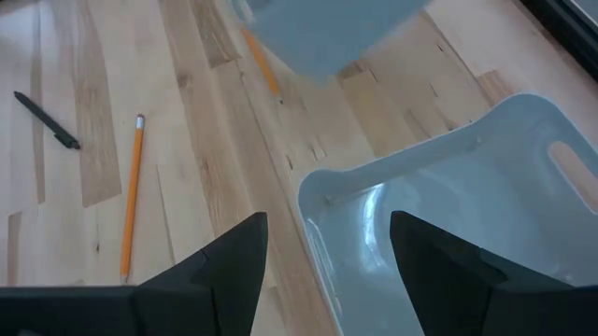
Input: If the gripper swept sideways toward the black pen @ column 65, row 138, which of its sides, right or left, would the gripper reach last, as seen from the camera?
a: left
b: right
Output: a
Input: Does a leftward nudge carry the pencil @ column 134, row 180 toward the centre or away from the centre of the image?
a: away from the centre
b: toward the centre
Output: a
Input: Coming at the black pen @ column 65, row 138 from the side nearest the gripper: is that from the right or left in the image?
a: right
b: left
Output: a
